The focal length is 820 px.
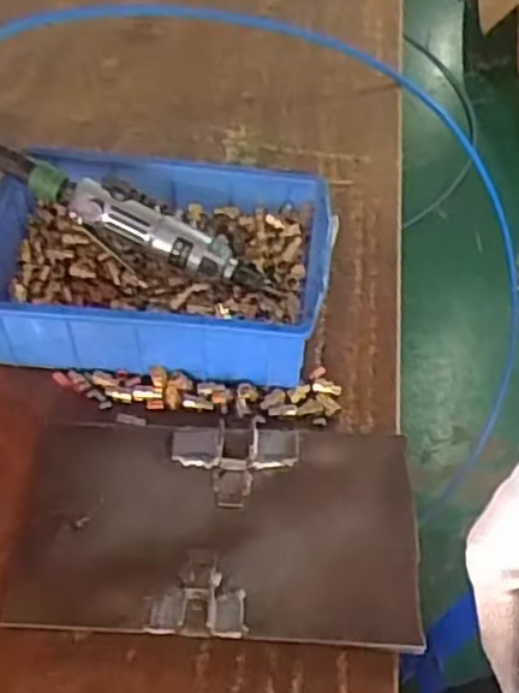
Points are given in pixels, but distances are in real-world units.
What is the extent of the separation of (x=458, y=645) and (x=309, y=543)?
60.7 cm

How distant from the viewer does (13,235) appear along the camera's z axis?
0.780 meters

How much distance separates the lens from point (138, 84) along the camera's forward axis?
3.285 ft

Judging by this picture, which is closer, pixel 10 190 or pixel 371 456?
pixel 371 456

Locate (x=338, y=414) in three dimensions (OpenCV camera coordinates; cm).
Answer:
(6.9, 5.9, 70.3)

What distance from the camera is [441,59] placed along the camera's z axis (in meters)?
2.562

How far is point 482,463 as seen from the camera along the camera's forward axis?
60.10 inches

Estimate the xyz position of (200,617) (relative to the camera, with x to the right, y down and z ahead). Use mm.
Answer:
(-42, 192, 567)

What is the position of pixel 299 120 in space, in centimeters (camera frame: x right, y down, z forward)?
(4.7, -25.5, 95.2)

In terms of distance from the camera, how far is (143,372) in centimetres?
71.4

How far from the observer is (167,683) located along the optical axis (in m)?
0.556

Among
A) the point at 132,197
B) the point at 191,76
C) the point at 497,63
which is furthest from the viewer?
the point at 497,63

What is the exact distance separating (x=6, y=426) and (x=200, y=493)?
18.2 centimetres

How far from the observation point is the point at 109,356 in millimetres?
708

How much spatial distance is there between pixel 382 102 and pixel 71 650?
736mm

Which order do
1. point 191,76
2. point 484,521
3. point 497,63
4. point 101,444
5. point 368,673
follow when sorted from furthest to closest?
1. point 497,63
2. point 191,76
3. point 101,444
4. point 368,673
5. point 484,521

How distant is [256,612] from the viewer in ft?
1.883

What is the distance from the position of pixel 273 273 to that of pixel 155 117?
0.305 m

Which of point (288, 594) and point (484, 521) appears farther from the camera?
point (288, 594)

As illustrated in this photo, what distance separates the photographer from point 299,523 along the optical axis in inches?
24.45

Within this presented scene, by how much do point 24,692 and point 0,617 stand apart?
0.054 meters

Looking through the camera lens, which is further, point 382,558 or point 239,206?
point 239,206

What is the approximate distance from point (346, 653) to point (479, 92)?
218.9cm
